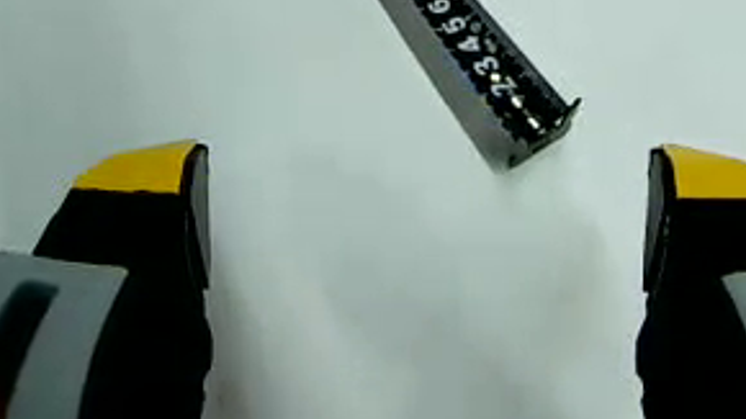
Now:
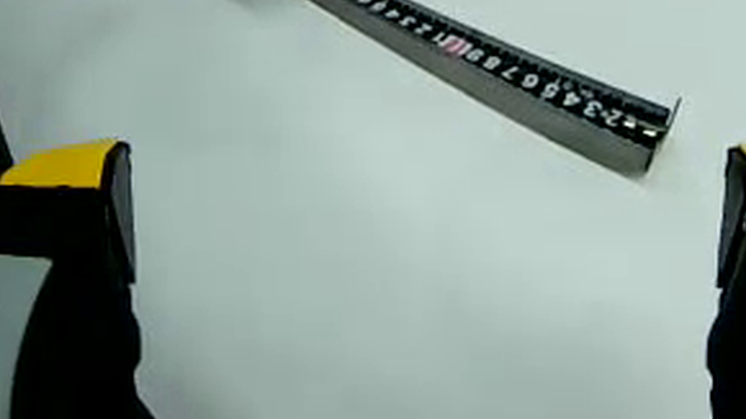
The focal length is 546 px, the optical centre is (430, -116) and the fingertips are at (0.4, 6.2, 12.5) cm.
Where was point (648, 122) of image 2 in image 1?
[536, 111]
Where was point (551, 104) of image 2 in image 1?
[444, 42]
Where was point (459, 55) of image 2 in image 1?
out of view
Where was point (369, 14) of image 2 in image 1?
out of view
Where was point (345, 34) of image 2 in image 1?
out of view
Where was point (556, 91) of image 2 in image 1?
[460, 28]
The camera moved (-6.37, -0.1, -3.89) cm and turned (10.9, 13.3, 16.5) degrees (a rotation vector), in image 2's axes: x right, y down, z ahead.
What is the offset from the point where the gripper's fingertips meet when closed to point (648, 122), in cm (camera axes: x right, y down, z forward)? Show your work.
In image 1: (536, 111)
Lens distortion: too large to triangulate
Depth by eye ~ 18.3 cm
Right of the camera ~ 8.4 cm
Down from the camera ~ 9.1 cm
From the fingertips = (right, down, depth) - fingertips = (8.4, 9.1, 18.3) - (0.4, 6.2, 12.5) = (8.0, 2.9, 5.8) cm
Is that point where the fingertips would close? no
